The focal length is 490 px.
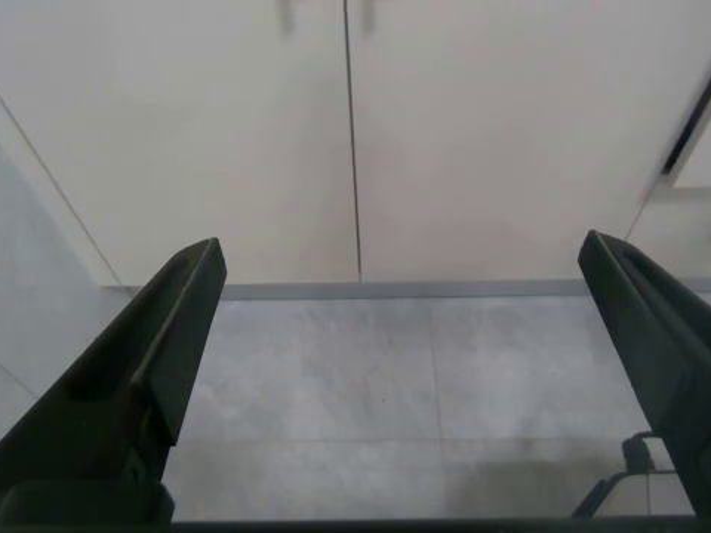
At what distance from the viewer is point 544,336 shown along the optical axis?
89.9cm

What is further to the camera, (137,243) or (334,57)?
(137,243)

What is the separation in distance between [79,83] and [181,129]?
0.122 meters

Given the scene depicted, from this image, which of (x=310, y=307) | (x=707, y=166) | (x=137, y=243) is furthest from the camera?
(x=310, y=307)

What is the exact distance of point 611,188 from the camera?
2.220 feet

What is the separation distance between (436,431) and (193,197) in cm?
53.9

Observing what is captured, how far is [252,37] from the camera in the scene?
0.528 metres

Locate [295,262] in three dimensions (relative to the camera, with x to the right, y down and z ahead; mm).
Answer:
(-99, -7, 815)

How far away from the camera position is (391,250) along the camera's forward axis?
0.790m

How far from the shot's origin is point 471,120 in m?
0.600

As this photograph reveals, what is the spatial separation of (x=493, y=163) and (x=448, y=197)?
0.084m

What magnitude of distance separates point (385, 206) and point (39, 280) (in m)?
0.528

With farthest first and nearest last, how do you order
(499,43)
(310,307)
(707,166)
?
(310,307)
(707,166)
(499,43)

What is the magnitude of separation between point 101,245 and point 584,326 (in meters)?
0.879

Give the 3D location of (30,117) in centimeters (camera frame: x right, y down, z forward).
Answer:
(-40.9, -18.8, 61.1)

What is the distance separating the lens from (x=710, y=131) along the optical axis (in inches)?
23.51

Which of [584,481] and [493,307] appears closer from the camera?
[584,481]

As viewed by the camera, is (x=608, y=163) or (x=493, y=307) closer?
(x=608, y=163)

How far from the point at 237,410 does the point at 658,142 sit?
77.0cm

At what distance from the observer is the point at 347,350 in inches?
35.77

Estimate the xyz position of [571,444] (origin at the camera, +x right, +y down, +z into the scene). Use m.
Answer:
(0.356, 0.293, 0.765)

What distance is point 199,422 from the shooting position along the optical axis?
82.5 centimetres

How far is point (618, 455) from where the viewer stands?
750mm
